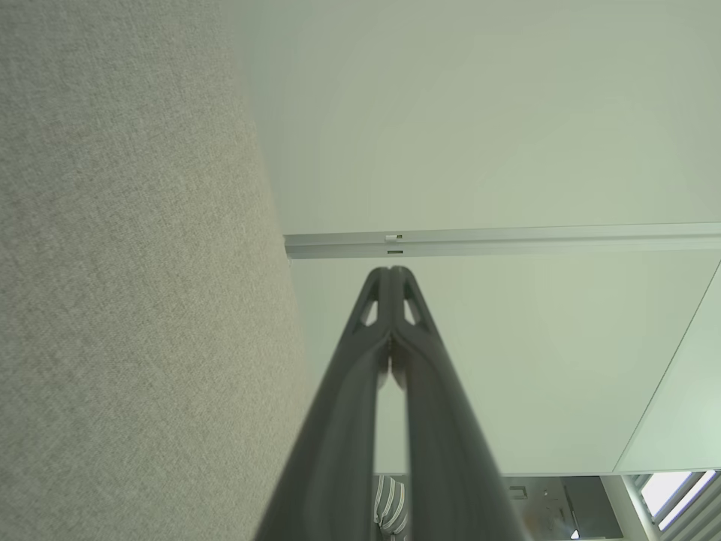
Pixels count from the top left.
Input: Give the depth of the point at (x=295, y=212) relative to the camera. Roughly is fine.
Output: About 67 centimeters from the camera.
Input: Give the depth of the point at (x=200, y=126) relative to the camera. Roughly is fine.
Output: About 26 centimeters from the camera.
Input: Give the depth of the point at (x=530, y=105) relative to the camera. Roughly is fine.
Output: About 51 centimeters from the camera.
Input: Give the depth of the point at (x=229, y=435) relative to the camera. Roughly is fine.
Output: About 28 centimeters from the camera.
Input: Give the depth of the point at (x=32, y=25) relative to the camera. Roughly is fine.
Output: About 14 centimeters from the camera.
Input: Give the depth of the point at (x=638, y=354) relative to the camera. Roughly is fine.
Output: About 76 centimeters from the camera.
